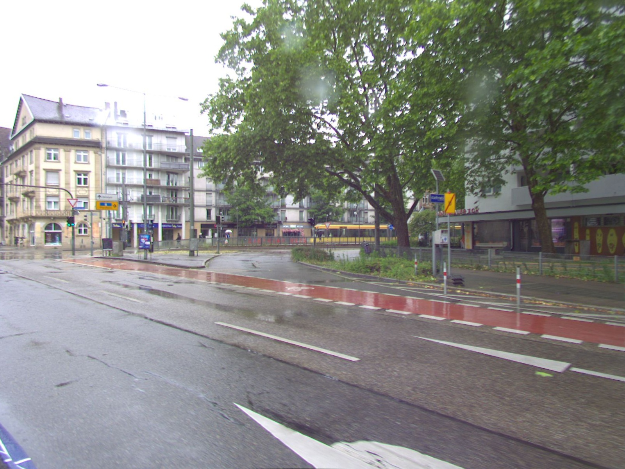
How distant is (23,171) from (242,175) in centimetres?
5587

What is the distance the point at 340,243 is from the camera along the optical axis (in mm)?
52372

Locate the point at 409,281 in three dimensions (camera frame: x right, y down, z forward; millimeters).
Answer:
(3348, 1583, 13646)

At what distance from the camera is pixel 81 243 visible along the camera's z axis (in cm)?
5834

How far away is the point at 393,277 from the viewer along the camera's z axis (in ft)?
47.3

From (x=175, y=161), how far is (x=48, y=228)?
24.9m

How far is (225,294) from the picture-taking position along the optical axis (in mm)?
10577

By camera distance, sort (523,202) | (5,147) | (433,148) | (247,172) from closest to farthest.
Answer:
(433,148) → (247,172) → (523,202) → (5,147)

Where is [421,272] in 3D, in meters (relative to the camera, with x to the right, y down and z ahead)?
(3.86, 1.31, 14.03)

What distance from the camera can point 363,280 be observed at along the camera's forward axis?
16.0 meters

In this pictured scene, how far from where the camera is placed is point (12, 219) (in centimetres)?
6287

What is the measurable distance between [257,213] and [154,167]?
60.1ft

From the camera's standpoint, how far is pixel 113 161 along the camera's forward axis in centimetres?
6052

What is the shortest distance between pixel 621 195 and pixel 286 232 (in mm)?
56409

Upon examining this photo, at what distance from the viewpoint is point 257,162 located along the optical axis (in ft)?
80.2

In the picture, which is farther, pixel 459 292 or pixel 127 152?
pixel 127 152

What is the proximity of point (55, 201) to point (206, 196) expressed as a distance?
2344 cm

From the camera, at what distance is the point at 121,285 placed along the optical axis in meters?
12.9

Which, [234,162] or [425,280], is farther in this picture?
[234,162]

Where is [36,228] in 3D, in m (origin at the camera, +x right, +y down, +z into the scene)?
(-40.64, -0.92, 56.02)

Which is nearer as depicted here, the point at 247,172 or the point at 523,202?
the point at 247,172

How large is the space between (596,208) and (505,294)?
774 inches

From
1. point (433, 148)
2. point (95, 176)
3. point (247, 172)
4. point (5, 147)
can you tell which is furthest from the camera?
point (5, 147)
